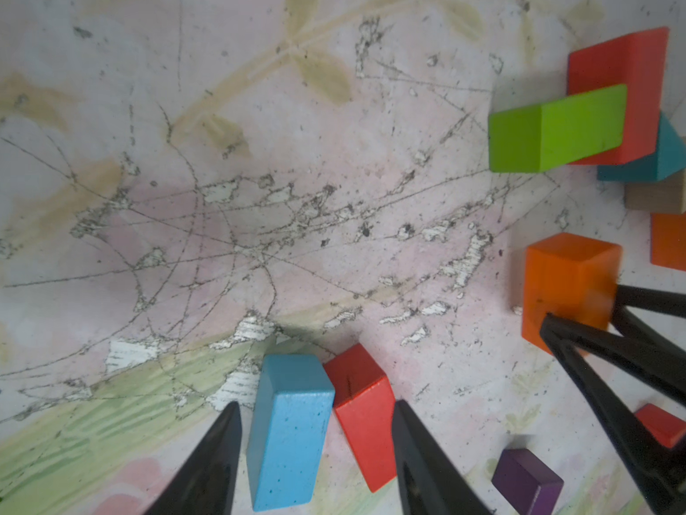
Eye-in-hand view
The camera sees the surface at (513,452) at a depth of 9.8 in.
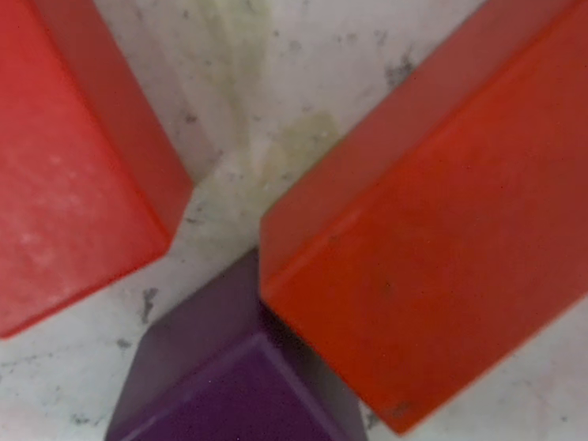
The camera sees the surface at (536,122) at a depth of 2.6 in.
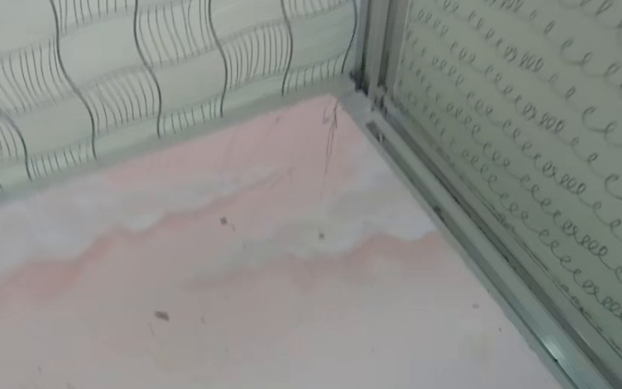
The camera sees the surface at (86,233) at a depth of 15.6 in.
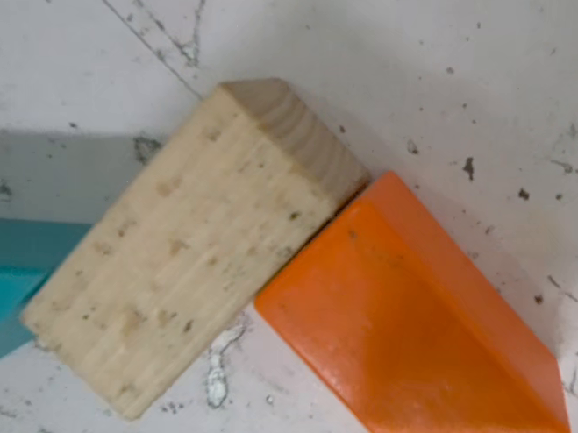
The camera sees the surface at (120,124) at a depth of 6.0 in.
